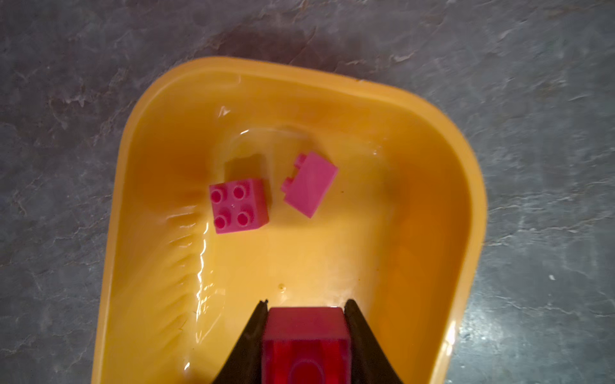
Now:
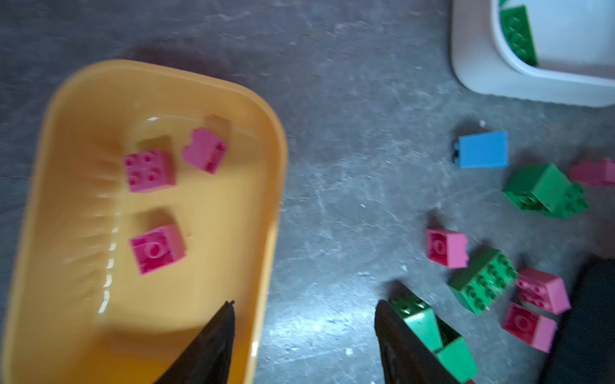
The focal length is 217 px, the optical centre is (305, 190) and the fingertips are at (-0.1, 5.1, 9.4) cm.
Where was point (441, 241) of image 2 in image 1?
out of view
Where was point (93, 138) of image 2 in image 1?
[177, 167]
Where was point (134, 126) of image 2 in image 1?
[221, 144]
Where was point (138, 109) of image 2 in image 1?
[225, 120]
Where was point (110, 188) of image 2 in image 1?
[194, 221]
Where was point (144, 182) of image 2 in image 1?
[234, 223]
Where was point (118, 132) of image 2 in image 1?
[203, 154]
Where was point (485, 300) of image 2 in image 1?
out of view
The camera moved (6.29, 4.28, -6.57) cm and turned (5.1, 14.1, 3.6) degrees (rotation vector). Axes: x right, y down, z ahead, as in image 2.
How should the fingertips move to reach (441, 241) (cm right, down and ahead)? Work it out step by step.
Match in image 1: out of view, so can't triangulate
Depth by eye: about 22.8 cm
Right of the camera: about 14.4 cm
Down from the camera: about 5.0 cm
Offset = (right, down, depth) - fingertips = (14.4, 5.0, 22.8) - (-0.1, 5.1, 9.4) = (14.5, -0.1, 13.4) cm
Would closing now pinch that exact spot? no
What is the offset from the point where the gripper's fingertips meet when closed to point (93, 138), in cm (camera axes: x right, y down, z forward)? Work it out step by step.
Match in image 1: (177, 167)
Lens distortion: small
With the camera's turn undone = (177, 167) rotated by (-5.1, -14.1, -3.6) degrees = (91, 195)
Shift in y = 195 - 138 = 57 px
Pixels from centre = 195 - 190 = 5 px
Depth = (focal length * move down - pixels from centre * move ahead) / shift = (217 * 4.28 - 5 * (-6.57)) / 57 = (928.76 - (-32.85)) / 57 = 961.61 / 57 = 16.9 cm
Right of the camera: about -16.6 cm
Down from the camera: about -3.8 cm
Offset = (right, down, depth) - fingertips = (-16.6, -3.8, 16.9) - (-0.1, 5.1, 9.4) = (-16.5, -8.9, 7.5) cm
Would closing now pinch that exact spot? no
